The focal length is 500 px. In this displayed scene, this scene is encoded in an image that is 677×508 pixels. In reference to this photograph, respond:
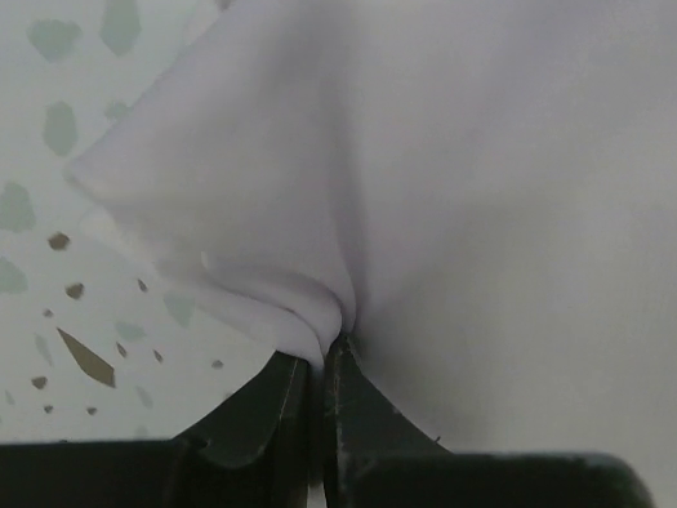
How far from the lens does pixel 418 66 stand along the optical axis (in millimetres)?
129

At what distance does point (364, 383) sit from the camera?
0.325ft

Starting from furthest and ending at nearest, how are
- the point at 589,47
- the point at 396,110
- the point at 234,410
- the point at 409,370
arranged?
the point at 409,370
the point at 396,110
the point at 589,47
the point at 234,410

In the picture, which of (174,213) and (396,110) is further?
(174,213)

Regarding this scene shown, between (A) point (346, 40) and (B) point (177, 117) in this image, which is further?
(B) point (177, 117)

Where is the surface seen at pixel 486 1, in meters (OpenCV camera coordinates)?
(0.035, -0.060, 0.118)

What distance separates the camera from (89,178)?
174 mm

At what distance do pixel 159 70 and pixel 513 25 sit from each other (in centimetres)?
10.3

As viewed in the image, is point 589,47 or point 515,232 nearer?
point 589,47

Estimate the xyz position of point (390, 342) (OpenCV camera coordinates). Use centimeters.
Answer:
(1.6, 2.8, 16.0)

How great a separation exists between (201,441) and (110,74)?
13.4 centimetres

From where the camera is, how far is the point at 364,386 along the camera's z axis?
98 mm

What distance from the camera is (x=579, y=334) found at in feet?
0.456

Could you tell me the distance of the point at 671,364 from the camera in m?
0.130

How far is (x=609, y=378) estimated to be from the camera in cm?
13.9

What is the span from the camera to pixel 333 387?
3.83 inches

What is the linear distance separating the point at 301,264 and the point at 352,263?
0.016 metres

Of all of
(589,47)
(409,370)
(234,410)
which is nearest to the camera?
(234,410)

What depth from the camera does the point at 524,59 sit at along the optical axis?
0.392 feet

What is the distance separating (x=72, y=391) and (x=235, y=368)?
89mm

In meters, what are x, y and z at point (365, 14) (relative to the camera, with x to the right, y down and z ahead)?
(0.007, -0.061, 0.128)

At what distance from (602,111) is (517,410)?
0.091 metres

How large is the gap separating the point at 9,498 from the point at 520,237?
127 mm
